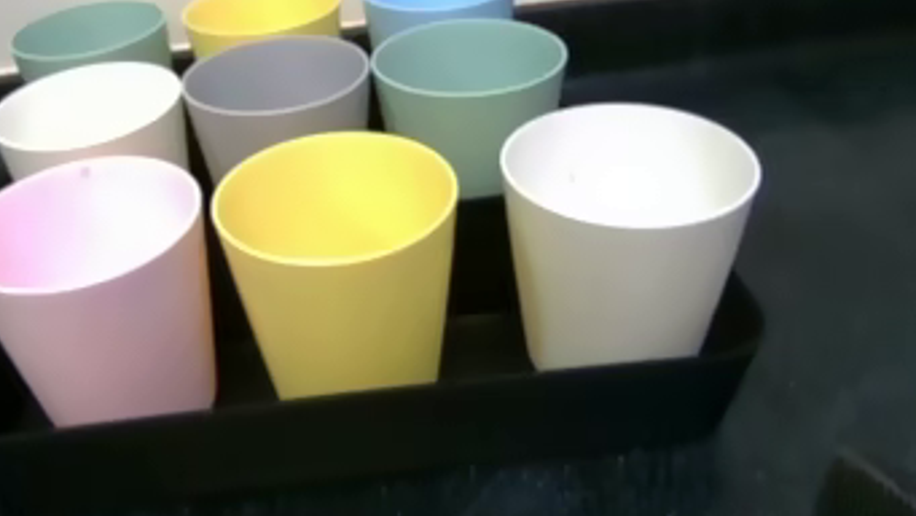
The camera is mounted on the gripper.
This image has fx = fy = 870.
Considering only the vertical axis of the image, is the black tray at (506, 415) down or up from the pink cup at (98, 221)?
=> down
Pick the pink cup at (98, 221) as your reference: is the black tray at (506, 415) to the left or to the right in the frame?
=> right
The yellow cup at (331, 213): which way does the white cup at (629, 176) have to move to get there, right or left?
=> left
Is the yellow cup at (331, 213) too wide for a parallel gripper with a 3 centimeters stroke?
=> yes
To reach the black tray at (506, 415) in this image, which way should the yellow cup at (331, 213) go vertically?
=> down
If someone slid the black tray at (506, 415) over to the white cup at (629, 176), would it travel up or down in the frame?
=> up
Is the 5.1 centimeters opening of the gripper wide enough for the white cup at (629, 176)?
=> no
